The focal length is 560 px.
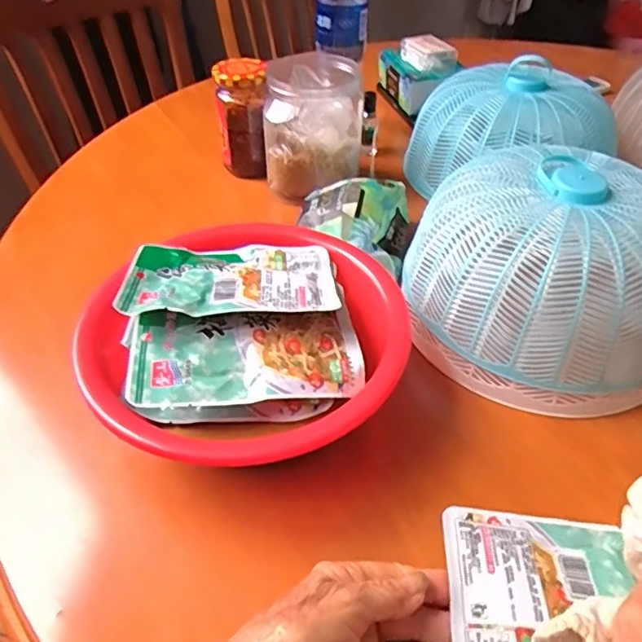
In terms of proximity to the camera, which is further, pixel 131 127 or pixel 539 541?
pixel 131 127

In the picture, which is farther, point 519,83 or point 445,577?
point 519,83

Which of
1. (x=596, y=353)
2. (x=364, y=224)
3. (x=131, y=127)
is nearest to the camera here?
(x=596, y=353)

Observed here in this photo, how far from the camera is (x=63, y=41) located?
100.9cm

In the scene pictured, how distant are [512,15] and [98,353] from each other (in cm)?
256.4

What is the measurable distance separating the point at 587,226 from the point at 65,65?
100.3 cm

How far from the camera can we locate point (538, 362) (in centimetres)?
41.1

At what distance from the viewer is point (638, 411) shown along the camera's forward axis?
1.401 feet

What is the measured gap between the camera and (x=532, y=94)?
24.05 inches

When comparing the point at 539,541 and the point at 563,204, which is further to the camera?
the point at 563,204

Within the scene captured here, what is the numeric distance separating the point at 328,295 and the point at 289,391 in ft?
0.272

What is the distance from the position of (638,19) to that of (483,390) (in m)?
2.477

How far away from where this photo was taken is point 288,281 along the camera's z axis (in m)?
0.413

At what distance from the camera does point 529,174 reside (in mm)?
453

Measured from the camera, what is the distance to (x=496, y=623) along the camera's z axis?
0.308m

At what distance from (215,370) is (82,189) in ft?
1.394

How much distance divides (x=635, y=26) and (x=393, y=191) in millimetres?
2301

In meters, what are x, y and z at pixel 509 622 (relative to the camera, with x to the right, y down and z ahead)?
(0.104, 0.167, 0.308)

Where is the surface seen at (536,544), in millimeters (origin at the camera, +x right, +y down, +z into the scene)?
(133, 138, 345)

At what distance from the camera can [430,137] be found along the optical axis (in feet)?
2.099

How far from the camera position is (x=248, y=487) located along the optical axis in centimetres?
40.8

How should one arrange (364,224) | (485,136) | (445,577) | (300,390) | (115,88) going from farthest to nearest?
(115,88)
(485,136)
(364,224)
(300,390)
(445,577)

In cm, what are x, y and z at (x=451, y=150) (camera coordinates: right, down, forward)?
(14.4, -18.8, 61.5)
